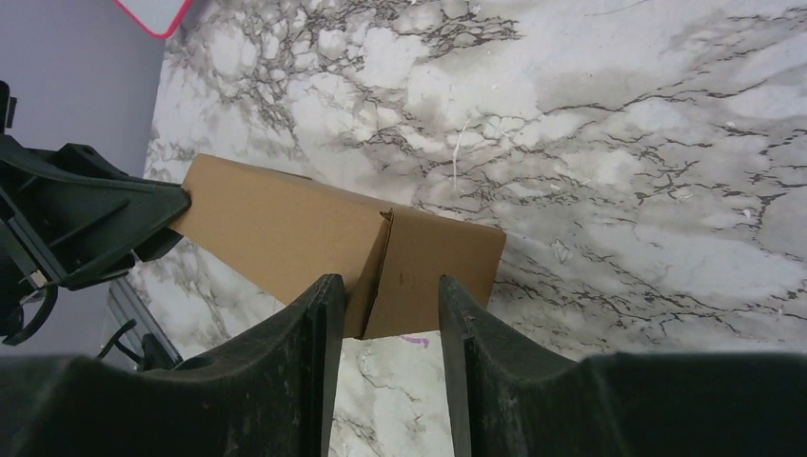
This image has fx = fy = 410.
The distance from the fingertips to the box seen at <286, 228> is 62 millimetres.
